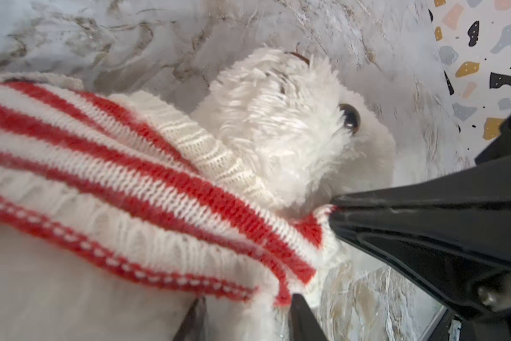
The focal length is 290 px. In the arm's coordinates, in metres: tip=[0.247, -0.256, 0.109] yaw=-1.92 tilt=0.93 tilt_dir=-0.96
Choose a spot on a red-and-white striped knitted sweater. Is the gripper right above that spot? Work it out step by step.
Red-and-white striped knitted sweater: at (107, 176)
Spot straight below the gripper: (246, 318)
Offset right in the image ≈ -0.044 m
Offset up in the image ≈ 0.042 m
Image right, in the arm's axes = (cos(yaw), sin(yaw)) = (cos(-1.92), sin(-1.92)) = (-0.342, -0.940)
Image up, in the arm's axes = (-sin(yaw), cos(yaw)) = (0.940, -0.342)
Move = offset right × image right + offset up × image up = -0.044 × (-0.342, -0.940) + 0.042 × (0.940, -0.342) = (0.055, 0.027) m
New position = tip + move = (0.247, -0.256) + (0.055, 0.027) = (0.302, -0.229) m
Distance to move = √(0.055² + 0.027²) = 0.061 m
Lined up (within 0.02 m)? 0.061 ≥ 0.02, so no
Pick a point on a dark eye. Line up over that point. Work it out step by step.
Dark eye: at (352, 115)
Spot straight below the gripper: (246, 318)
Offset right in the image ≈ 0.057 m
Offset up in the image ≈ 0.075 m
Image right, in the arm's axes = (cos(yaw), sin(yaw)) = (cos(-1.92), sin(-1.92)) = (-0.342, -0.940)
Image up, in the arm's axes = (-sin(yaw), cos(yaw)) = (0.940, -0.342)
Move = offset right × image right + offset up × image up = 0.057 × (-0.342, -0.940) + 0.075 × (0.940, -0.342) = (0.051, -0.079) m
New position = tip + move = (0.247, -0.256) + (0.051, -0.079) = (0.298, -0.335) m
Distance to move = √(0.051² + (-0.079)²) = 0.094 m
Lined up to begin with (within 0.02 m)? 0.094 ≥ 0.02, so no
